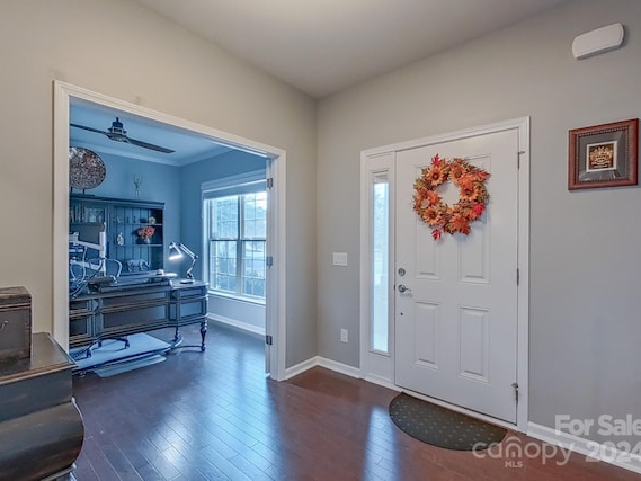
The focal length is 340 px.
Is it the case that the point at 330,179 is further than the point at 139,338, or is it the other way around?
the point at 139,338

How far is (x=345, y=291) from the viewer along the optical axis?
130 inches

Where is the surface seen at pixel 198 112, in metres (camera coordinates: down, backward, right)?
(-0.94, -2.46, -0.90)

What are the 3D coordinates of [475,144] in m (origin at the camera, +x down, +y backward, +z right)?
(-0.71, -2.53, 1.15)

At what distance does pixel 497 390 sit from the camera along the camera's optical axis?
2.44 metres

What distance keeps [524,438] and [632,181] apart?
171 centimetres

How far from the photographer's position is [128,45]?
207cm

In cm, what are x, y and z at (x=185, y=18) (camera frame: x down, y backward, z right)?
(-151, -227, -92)

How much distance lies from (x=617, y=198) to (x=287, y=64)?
2.51 m

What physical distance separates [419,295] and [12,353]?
99.9 inches

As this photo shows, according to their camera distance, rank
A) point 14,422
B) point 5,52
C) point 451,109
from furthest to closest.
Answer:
point 451,109, point 5,52, point 14,422

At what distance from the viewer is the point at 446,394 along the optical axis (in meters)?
2.68

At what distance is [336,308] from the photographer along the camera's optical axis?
337cm

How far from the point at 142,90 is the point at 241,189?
280 centimetres

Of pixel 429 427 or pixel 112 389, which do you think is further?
pixel 112 389

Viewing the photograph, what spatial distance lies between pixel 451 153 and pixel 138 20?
2351mm

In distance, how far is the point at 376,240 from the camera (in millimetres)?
3112

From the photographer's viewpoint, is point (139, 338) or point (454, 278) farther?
point (139, 338)

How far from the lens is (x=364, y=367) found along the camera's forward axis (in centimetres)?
316

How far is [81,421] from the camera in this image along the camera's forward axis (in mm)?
1336

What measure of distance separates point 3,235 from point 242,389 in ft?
6.68

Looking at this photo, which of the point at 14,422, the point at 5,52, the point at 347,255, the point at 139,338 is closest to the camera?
the point at 14,422

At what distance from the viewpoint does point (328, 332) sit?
11.3 feet
